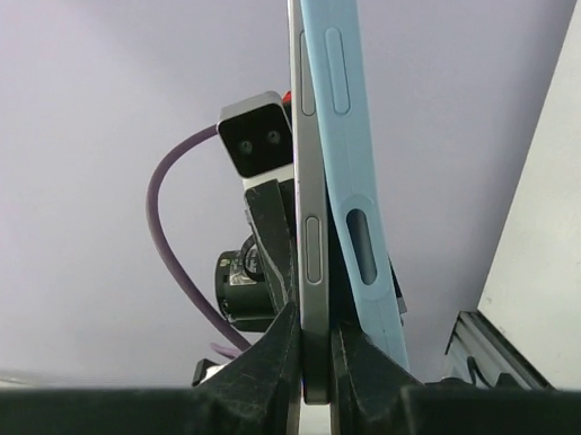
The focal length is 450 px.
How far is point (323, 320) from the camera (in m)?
0.117
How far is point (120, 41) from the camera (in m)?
0.650
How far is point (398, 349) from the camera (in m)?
0.114
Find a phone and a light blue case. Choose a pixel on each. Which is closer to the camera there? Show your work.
Phone: at (311, 205), depth ~ 11.5 cm
Light blue case: at (329, 9), depth ~ 9.4 cm
Comparison: 9.4 < 11.5
Closer: light blue case
